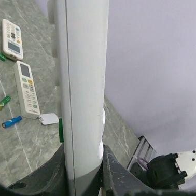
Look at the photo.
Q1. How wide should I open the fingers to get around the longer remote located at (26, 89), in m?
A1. Looks like 0.038 m.

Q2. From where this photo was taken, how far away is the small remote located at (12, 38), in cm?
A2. Maybe 49.8 cm.

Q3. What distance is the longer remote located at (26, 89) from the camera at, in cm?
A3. Roughly 44.3 cm from the viewpoint.

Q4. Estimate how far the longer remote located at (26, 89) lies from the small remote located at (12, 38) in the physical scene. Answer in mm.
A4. About 157 mm, straight-line.

